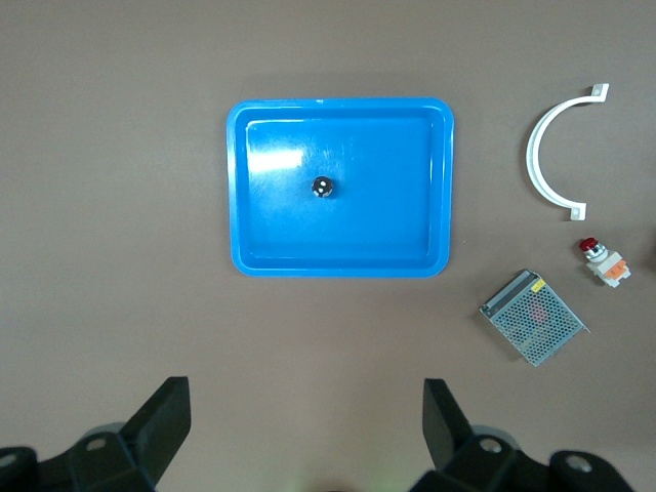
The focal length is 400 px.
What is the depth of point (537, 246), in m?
0.625
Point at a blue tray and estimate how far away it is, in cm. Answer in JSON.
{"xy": [238, 205], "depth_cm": 60.9}
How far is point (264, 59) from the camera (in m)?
0.595
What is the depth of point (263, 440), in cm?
69.4
